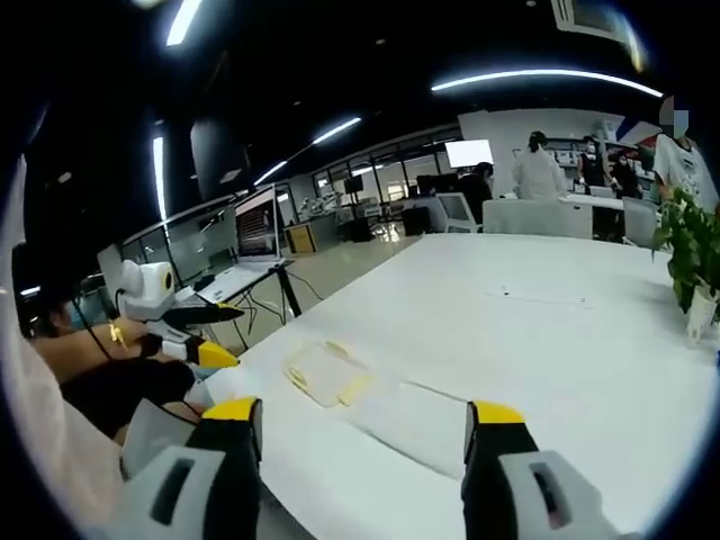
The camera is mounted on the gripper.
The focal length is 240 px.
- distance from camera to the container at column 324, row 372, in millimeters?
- Somewhere near 418mm.
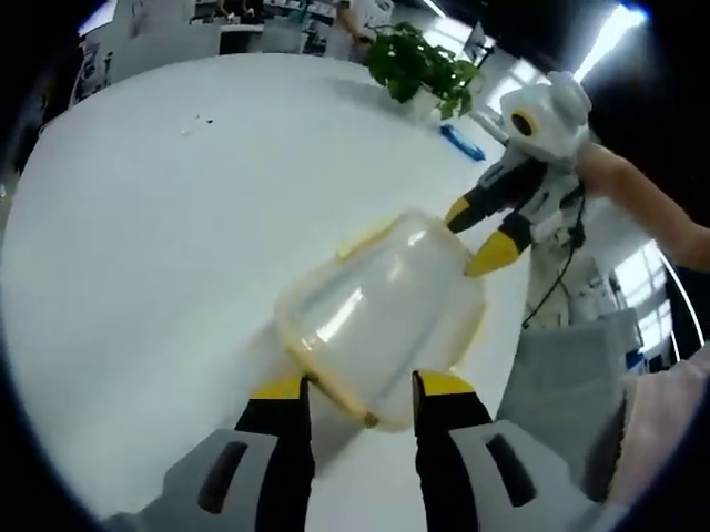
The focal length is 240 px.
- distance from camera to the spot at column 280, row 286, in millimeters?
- Somewhere near 199mm.
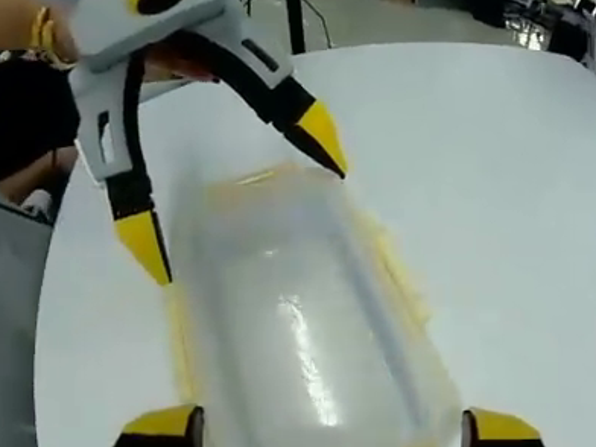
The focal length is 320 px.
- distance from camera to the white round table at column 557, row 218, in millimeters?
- Somewhere near 241mm.
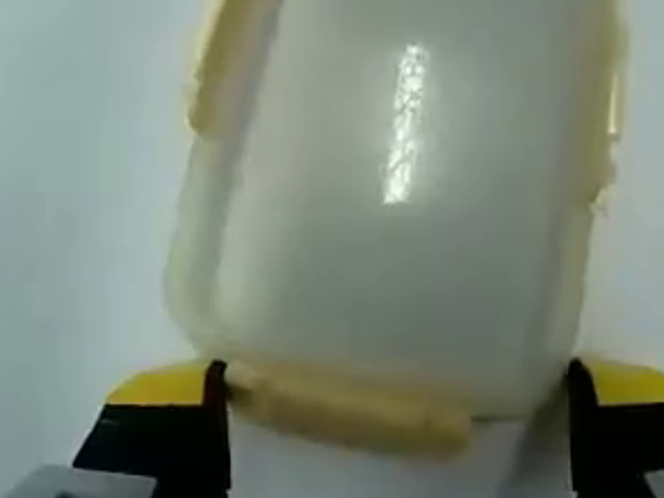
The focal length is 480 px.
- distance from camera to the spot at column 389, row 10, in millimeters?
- Somewhere near 128mm.
